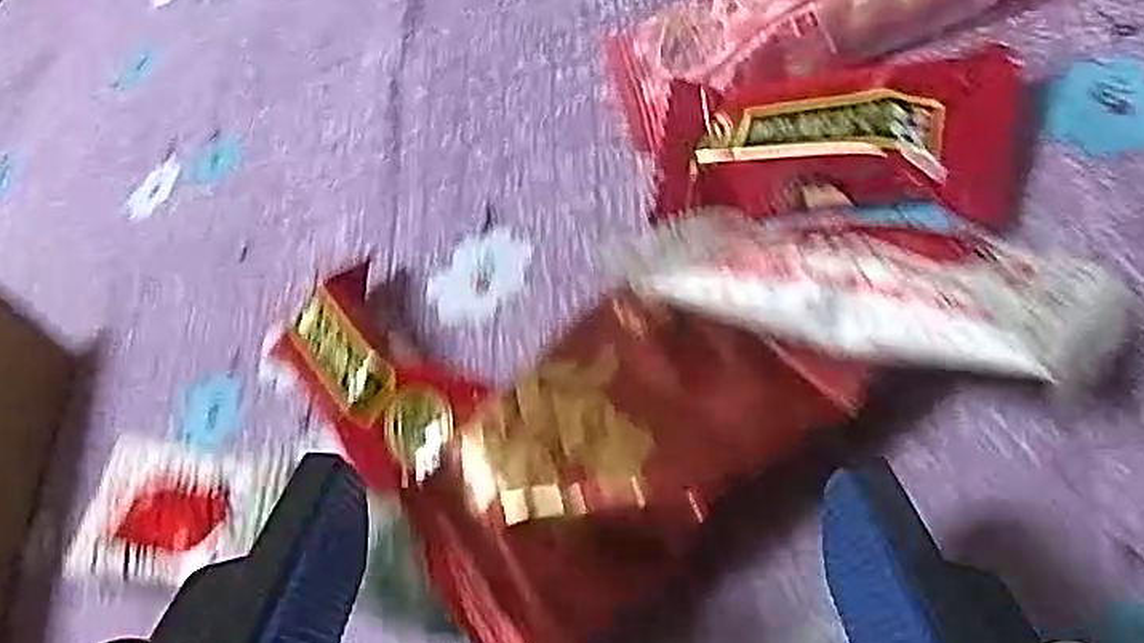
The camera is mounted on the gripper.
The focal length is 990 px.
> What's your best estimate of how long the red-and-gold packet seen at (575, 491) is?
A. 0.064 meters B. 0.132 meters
A
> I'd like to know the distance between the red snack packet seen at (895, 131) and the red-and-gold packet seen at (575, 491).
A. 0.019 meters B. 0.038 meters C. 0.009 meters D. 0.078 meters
D
